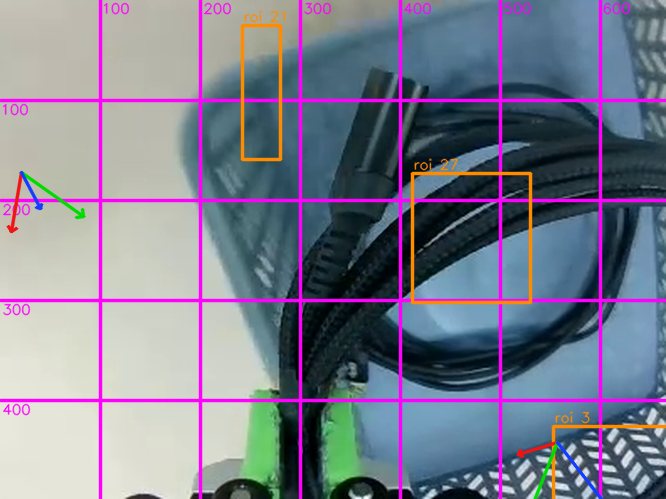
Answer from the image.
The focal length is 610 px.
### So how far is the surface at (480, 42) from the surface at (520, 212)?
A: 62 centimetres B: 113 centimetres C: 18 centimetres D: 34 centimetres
C

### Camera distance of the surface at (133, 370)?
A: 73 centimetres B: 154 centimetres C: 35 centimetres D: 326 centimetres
C

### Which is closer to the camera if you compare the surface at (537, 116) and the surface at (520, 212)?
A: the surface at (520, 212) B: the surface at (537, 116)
A

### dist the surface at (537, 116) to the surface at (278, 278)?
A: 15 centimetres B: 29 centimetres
A

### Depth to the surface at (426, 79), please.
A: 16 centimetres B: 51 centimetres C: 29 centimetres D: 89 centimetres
C

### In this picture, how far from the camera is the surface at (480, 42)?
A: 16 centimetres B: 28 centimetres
B

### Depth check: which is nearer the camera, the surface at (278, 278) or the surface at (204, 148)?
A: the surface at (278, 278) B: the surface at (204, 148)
B

